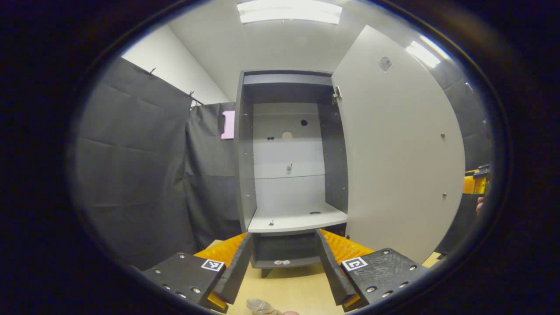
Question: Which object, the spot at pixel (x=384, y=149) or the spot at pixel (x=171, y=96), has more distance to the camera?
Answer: The spot at pixel (x=171, y=96)

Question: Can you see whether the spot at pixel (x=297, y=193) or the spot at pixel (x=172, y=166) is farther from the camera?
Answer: The spot at pixel (x=172, y=166)

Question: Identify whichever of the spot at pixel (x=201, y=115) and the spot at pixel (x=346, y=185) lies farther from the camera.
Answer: The spot at pixel (x=201, y=115)

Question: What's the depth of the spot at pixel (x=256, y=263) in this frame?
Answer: Roughly 38.8 cm

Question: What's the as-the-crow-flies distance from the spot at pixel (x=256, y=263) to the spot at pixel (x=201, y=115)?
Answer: Roughly 128.5 cm

